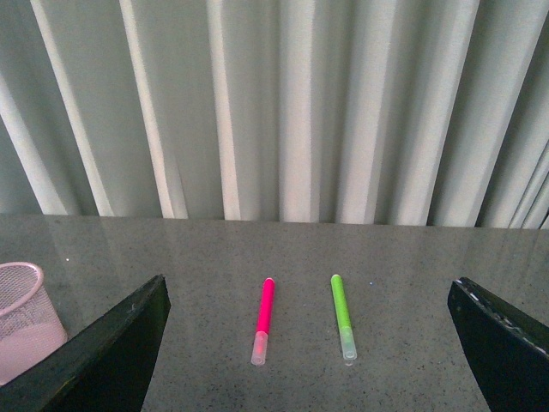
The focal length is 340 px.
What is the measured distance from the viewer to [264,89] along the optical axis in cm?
58.4

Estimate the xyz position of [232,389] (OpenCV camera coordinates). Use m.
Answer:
(-0.044, 0.189, 0.358)

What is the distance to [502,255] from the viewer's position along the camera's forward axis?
22.28 inches

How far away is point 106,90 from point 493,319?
63.2cm

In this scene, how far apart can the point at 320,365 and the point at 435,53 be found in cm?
46.4

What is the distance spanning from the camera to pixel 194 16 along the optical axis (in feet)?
1.715

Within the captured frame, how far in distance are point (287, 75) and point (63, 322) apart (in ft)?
1.563

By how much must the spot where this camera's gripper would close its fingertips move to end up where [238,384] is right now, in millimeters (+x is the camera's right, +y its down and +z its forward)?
(-47, 164, 263)

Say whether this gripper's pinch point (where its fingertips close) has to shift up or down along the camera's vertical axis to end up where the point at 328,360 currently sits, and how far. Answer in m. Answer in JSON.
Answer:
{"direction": "down", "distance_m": 0.149}

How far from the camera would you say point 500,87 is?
0.509 m

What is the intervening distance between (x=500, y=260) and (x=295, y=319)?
14.39 inches

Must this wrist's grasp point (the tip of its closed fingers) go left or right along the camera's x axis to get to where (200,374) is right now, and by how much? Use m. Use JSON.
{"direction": "left", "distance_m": 0.090}

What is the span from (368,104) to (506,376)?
52.4 centimetres

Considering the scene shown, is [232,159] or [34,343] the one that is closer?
[34,343]

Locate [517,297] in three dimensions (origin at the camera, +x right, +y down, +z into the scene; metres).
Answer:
(0.343, 0.123, 0.478)

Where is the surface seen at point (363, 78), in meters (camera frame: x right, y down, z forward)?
(0.139, -0.207, 0.535)

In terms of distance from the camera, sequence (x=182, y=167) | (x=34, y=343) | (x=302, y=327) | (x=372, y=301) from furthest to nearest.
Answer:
(x=182, y=167)
(x=372, y=301)
(x=302, y=327)
(x=34, y=343)

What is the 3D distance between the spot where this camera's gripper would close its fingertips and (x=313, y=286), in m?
0.412

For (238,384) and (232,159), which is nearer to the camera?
(238,384)

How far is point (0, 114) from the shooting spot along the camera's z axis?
22.31 inches

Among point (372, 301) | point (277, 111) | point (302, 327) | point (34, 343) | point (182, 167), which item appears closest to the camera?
point (34, 343)

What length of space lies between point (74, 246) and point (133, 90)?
11.45 inches

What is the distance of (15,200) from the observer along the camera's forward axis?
0.714m

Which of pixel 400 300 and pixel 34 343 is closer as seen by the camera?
pixel 34 343

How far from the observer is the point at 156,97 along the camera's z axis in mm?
550

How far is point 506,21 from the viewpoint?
474 millimetres

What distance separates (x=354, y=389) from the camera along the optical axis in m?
0.357
